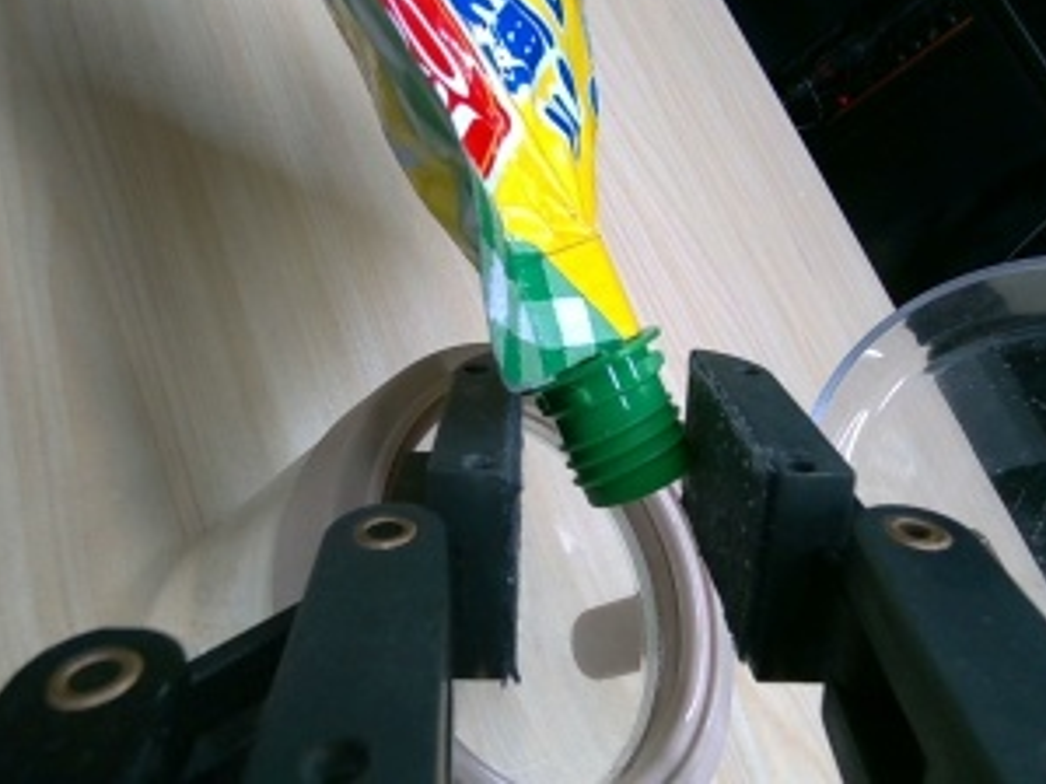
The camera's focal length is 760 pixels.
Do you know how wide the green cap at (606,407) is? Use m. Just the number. 0.014
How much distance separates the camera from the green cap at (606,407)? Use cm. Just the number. 9.0
